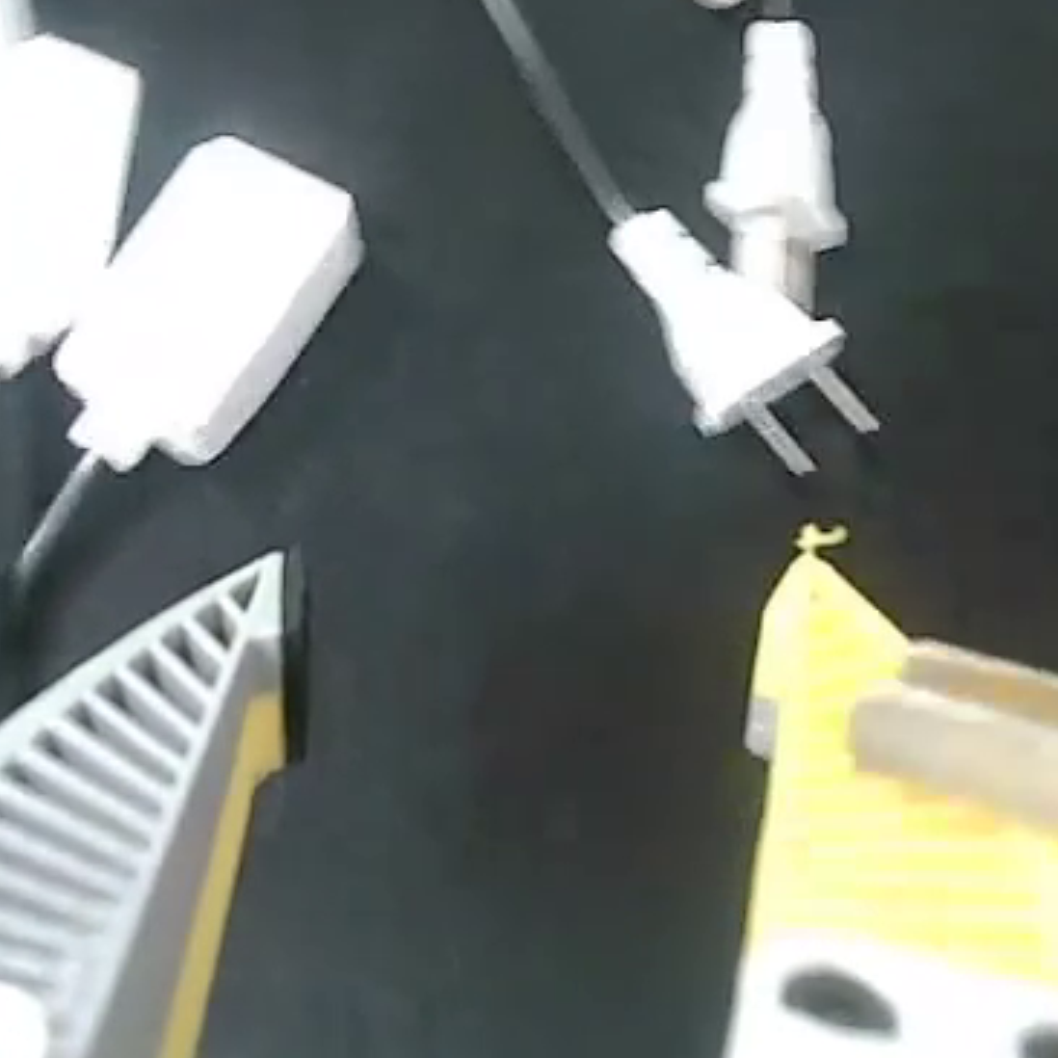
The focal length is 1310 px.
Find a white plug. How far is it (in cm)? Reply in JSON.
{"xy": [241, 255], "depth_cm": 21.9}
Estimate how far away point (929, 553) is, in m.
0.21
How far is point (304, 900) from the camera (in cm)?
19.2
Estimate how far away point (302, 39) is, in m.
0.26
